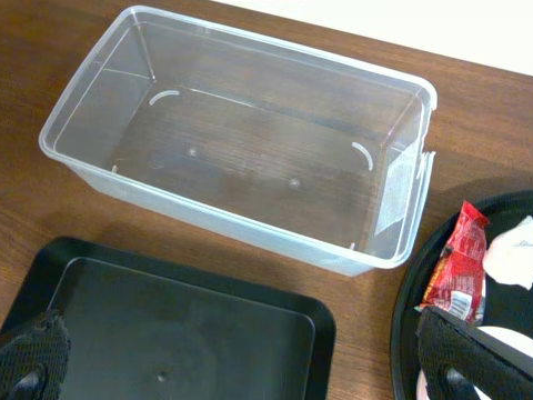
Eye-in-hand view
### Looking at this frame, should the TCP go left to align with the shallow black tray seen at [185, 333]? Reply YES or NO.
YES

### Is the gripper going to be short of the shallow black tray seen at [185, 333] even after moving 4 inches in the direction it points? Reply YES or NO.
YES

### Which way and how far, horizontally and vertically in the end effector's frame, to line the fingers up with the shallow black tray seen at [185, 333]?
left by 2.1 inches and down by 7.2 inches

